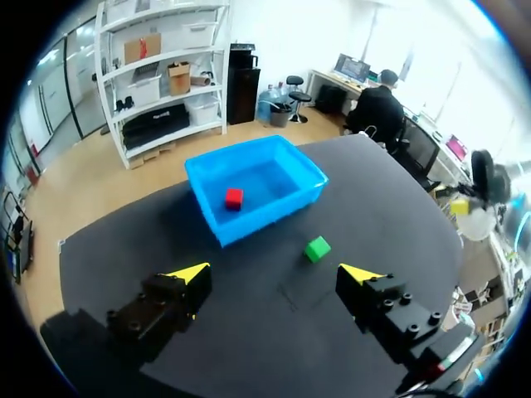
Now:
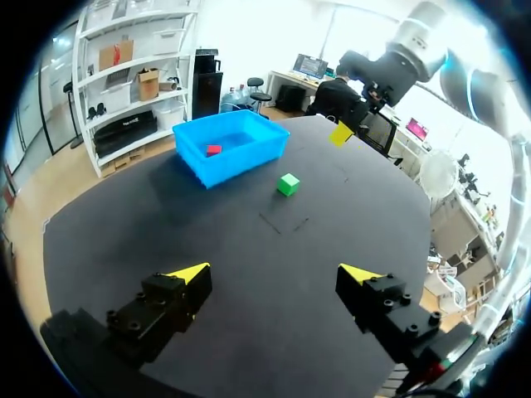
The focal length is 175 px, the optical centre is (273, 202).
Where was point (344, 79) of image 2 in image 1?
[388, 87]
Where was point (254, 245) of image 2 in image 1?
[265, 321]
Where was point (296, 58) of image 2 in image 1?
[338, 58]
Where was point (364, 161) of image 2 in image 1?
[405, 202]
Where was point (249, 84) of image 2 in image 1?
[288, 82]
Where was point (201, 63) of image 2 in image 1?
[237, 58]
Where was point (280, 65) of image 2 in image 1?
[321, 64]
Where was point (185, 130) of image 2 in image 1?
[201, 164]
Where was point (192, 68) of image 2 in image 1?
[226, 63]
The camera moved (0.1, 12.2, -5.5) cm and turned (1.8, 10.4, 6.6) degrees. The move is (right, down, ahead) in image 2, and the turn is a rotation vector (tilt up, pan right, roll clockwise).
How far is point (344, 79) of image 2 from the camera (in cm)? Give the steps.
In image 1: (388, 87)
Lens distortion: too large to triangulate
Estimated depth ≈ 146.6 cm
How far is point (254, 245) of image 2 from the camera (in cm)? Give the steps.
In image 1: (265, 321)
Lens distortion: too large to triangulate
Estimated depth ≈ 26.3 cm
